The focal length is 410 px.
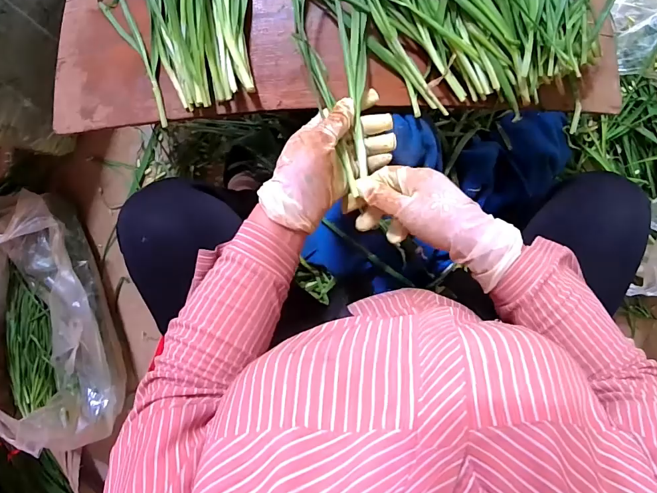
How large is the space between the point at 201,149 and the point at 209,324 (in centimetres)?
57.0

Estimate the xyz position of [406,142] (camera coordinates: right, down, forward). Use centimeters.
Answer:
(8.8, -11.8, 45.2)

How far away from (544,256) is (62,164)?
3.347 feet

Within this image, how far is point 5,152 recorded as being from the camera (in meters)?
0.842

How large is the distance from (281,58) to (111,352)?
0.748m

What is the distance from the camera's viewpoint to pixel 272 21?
42.3 cm

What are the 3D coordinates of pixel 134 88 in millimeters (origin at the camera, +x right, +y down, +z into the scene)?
(-247, -189, 439)

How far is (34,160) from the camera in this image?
840mm

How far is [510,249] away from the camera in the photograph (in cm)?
31.4

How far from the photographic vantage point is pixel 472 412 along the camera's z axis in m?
0.194

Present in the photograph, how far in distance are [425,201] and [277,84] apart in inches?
8.91

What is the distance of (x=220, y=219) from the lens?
1.324 ft

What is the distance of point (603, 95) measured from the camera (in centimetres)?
41.8

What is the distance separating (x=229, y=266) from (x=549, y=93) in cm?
42.3

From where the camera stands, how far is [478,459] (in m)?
0.173

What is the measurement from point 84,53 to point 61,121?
0.315 ft

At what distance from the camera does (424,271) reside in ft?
1.778

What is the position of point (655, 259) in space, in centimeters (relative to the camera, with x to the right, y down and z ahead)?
(62.4, 3.9, 59.8)
